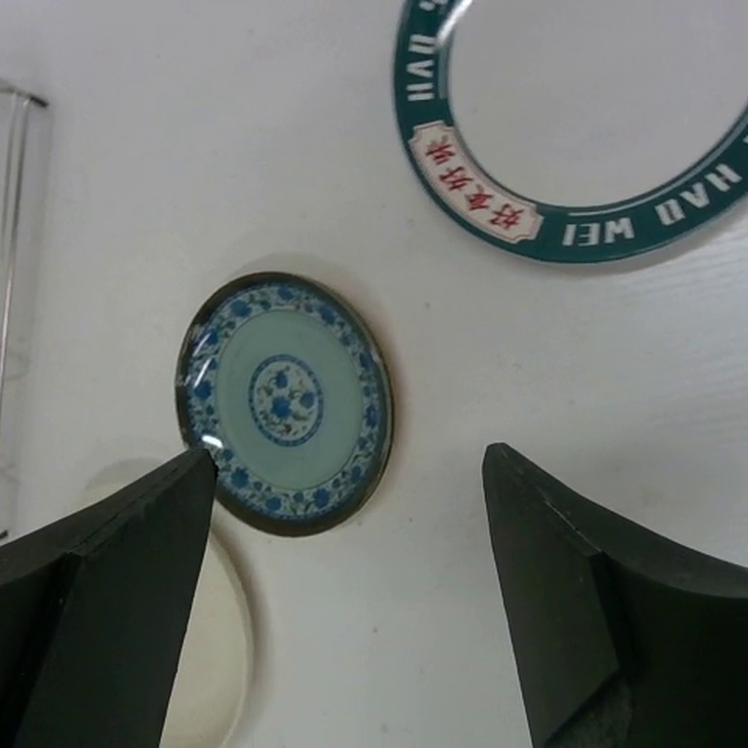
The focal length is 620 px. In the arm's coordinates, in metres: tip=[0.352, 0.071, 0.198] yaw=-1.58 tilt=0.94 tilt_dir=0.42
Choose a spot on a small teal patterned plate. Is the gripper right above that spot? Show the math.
Small teal patterned plate: pixel (281, 374)
Going straight down, the gripper lands at: (536, 402)
Offset right in the picture ~ -0.144 m
Offset up in the picture ~ 0.012 m
Picture right, in the arm's axes = (cos(yaw), sin(yaw)) = (cos(-1.58), sin(-1.58)) = (-0.009, -1.000)
Picture up, in the arm's axes = (-sin(yaw), cos(yaw)) = (1.000, -0.009)
Move = offset right * picture right + offset up * picture up = -0.144 * (-0.009, -1.000) + 0.012 * (1.000, -0.009) = (0.013, 0.144) m
Target = tip + move = (0.352, 0.071) + (0.013, 0.144) = (0.365, 0.215) m
Length of the move = sqrt(0.013**2 + 0.144**2) = 0.145 m
Lined up (within 0.02 m)? 0.145 >= 0.02, so no
